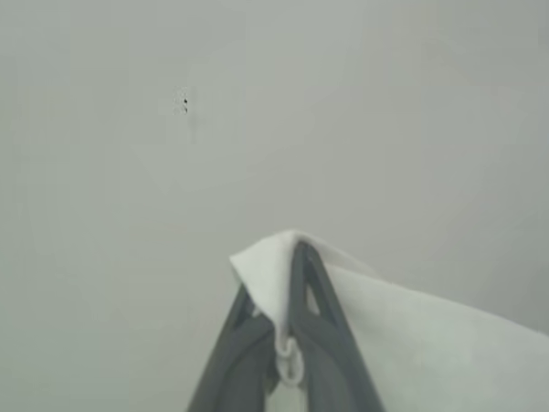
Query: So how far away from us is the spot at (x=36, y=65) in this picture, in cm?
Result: 51.9cm
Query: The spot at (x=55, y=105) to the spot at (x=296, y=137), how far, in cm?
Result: 28.7cm
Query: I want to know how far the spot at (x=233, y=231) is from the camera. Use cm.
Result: 57.1cm
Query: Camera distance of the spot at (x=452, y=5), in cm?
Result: 63.7cm
